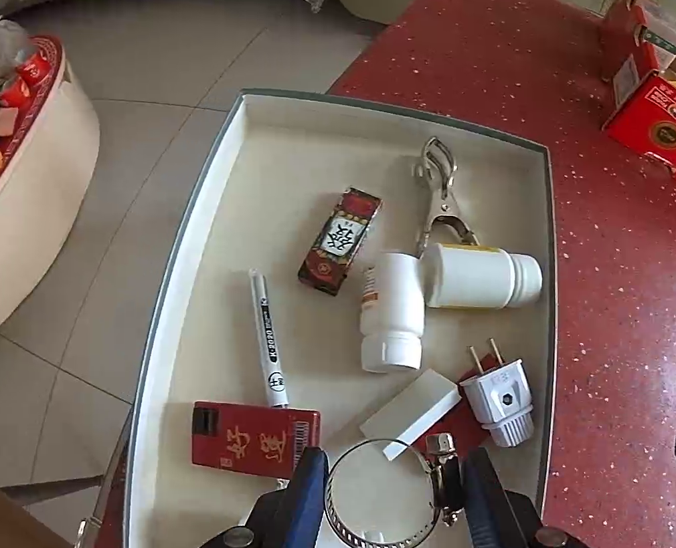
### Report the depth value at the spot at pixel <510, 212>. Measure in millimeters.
Roughly 259 mm.

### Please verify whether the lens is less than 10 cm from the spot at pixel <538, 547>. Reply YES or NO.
YES.

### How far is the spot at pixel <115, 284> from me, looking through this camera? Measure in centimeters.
It's 82.7 cm away.

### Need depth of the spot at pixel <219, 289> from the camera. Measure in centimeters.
The depth is 23.4 cm.

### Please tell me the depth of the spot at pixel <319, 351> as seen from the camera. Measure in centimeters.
Around 22.0 cm.

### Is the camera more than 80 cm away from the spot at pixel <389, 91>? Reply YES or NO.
NO.

